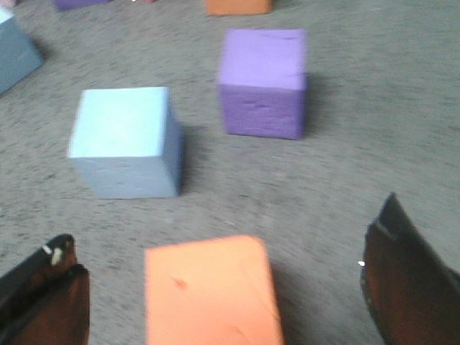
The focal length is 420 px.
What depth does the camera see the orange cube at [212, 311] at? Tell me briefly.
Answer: Depth: 21 centimeters.
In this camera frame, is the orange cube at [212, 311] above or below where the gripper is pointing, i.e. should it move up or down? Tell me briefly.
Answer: Down, in the image.
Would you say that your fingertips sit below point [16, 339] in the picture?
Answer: No.
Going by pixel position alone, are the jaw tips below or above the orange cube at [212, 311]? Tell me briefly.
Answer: In the 2D image, the jaw tips are above the orange cube at [212, 311].
